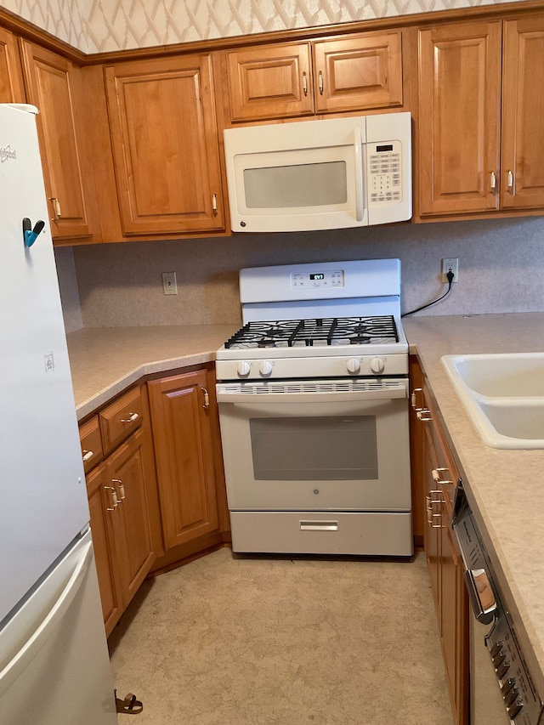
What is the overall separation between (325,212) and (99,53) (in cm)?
112

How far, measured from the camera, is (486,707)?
107 centimetres

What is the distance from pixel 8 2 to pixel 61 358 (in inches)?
54.6

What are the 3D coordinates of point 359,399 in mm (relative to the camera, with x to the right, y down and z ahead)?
(325, 135, 2242)

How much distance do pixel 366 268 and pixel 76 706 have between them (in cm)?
194

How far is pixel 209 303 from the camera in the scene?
2.92 metres

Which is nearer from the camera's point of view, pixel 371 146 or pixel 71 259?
pixel 371 146

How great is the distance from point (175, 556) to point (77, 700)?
3.74ft

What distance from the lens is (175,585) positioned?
2.37 metres

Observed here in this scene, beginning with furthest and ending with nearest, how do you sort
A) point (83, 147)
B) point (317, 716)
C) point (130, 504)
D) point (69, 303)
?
1. point (69, 303)
2. point (83, 147)
3. point (130, 504)
4. point (317, 716)

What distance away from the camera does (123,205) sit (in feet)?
8.45

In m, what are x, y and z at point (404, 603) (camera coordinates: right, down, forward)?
(0.47, 0.86, 2.16)

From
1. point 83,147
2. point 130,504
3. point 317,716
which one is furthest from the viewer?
point 83,147

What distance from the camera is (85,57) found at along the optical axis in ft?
8.04

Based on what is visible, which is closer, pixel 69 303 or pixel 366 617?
pixel 366 617

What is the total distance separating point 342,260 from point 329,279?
154mm

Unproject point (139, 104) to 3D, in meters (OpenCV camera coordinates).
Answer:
(-0.54, -1.05, 2.47)

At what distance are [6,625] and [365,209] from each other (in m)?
1.84

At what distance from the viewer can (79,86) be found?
2475 mm

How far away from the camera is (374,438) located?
2299 mm

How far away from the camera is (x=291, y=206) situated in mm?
2404

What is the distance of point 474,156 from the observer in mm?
2334

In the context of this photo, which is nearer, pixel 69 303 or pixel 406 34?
pixel 406 34
